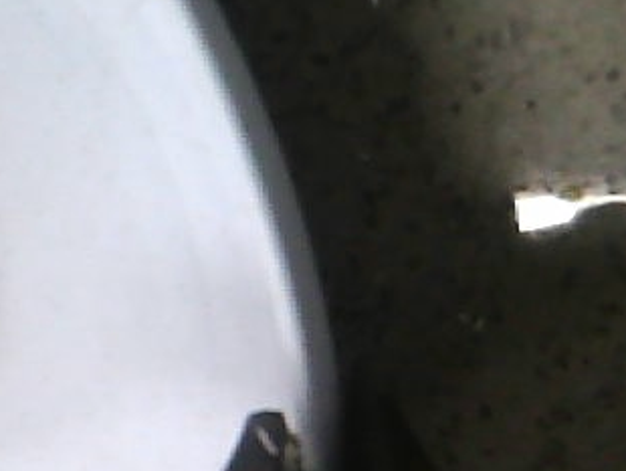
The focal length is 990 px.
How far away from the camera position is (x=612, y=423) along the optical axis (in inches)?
4.65

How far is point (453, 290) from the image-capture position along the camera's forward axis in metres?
0.124

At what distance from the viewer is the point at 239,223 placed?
0.413ft

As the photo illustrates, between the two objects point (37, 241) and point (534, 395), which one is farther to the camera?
point (37, 241)

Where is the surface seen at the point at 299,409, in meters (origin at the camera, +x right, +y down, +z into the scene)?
(-0.001, 0.020, 0.113)

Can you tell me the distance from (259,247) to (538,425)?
41 millimetres

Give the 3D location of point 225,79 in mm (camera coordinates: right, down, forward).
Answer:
(-11, -20, 124)

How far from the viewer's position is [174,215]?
0.131m

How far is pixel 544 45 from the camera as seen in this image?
113 millimetres

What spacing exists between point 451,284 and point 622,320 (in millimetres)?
21

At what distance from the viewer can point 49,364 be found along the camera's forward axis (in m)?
0.147

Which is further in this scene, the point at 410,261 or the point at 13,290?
the point at 13,290

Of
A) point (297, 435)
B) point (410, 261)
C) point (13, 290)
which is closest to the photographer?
point (297, 435)

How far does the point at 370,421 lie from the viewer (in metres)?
0.107

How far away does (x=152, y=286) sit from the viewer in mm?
135

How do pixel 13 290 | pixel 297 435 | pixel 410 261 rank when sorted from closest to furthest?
pixel 297 435 < pixel 410 261 < pixel 13 290

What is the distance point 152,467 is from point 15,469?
0.027 m

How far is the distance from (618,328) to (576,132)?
23mm

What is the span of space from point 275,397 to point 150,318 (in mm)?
22

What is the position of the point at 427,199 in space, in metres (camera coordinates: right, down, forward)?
(0.014, -0.005, 0.123)

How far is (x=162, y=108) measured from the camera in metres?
0.128

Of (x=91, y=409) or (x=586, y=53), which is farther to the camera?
(x=91, y=409)

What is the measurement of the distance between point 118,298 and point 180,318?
0.011 metres
